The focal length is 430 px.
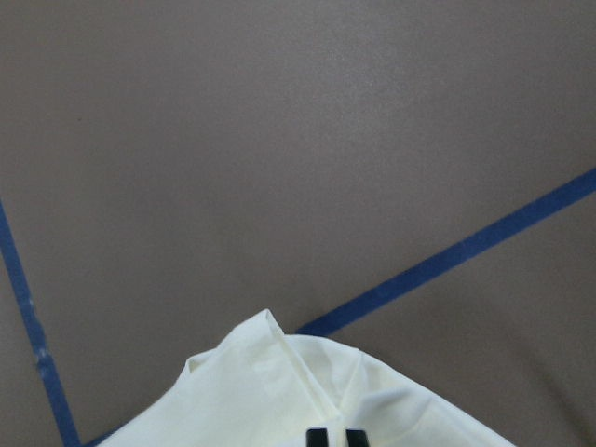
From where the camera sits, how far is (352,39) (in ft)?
0.832

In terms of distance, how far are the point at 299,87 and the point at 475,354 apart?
172 millimetres

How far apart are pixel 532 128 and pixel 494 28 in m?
0.062

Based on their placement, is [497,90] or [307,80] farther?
[307,80]

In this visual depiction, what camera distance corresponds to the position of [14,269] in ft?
0.864

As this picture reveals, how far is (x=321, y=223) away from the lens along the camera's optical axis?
23.2 centimetres

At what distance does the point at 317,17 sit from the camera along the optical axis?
0.858ft

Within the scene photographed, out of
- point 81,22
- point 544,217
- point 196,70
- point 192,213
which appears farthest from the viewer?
point 81,22

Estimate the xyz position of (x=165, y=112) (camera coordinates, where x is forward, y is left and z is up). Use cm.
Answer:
(26.7, 8.3, 6.8)

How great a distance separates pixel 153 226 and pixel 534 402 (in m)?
0.215

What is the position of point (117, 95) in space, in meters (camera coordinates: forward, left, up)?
(0.277, 0.117, 0.082)

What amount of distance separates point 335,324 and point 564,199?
12.9cm

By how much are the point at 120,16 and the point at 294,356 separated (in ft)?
0.823

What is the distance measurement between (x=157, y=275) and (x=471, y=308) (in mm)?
168

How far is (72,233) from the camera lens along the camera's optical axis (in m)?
0.261

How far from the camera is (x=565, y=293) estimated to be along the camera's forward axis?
20.2cm

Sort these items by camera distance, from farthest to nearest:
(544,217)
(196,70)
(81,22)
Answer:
(81,22), (196,70), (544,217)

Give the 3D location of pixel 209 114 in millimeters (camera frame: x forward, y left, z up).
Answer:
(261, 55, 66)

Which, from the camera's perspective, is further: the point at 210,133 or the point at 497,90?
the point at 210,133

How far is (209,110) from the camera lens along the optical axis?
26.2 cm

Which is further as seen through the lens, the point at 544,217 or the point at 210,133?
the point at 210,133

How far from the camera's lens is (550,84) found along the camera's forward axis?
22.5 cm

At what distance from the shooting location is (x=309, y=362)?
20.0 centimetres
